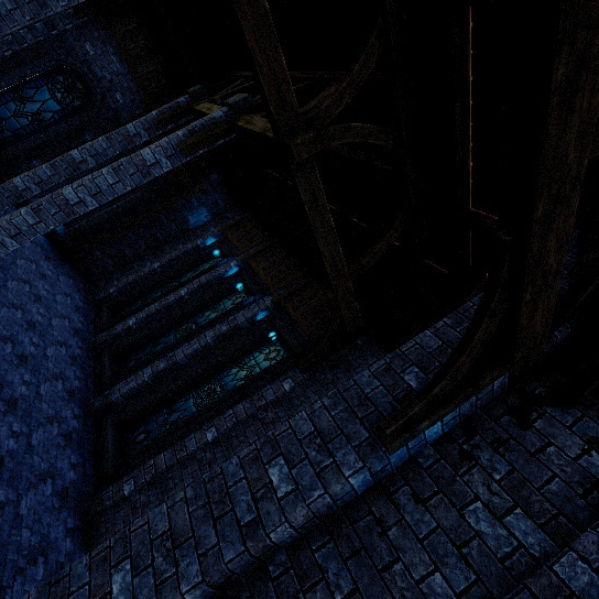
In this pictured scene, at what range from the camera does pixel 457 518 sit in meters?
2.56

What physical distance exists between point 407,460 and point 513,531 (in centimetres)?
86

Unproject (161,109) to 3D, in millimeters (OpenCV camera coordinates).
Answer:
(-3896, -5322, 10333)

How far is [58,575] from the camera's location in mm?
2943

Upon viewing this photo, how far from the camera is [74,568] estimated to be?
2.94 m

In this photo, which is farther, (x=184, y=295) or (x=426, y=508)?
(x=184, y=295)

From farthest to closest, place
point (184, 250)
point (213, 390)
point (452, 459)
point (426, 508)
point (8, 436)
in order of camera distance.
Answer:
1. point (184, 250)
2. point (213, 390)
3. point (8, 436)
4. point (452, 459)
5. point (426, 508)

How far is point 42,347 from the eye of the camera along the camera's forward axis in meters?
9.22

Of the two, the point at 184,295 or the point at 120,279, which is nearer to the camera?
the point at 184,295

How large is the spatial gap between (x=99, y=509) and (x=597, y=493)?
27.0 ft

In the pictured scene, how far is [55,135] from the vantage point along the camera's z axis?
12295mm

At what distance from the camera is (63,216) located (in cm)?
697

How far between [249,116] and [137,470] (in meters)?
7.61

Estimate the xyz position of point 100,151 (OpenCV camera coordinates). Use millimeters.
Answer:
(-5502, -4063, 10100)

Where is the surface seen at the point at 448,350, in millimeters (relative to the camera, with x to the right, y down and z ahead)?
(1423, 498, 3312)

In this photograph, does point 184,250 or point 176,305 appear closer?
point 176,305

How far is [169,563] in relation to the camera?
2.72 meters

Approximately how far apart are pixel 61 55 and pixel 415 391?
48.4ft

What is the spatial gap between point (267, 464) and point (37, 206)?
6689 millimetres

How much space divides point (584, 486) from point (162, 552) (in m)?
3.29

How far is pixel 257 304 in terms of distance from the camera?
10.3 meters

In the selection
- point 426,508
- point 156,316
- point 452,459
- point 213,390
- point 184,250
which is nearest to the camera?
point 426,508

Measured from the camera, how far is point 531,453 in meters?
2.71
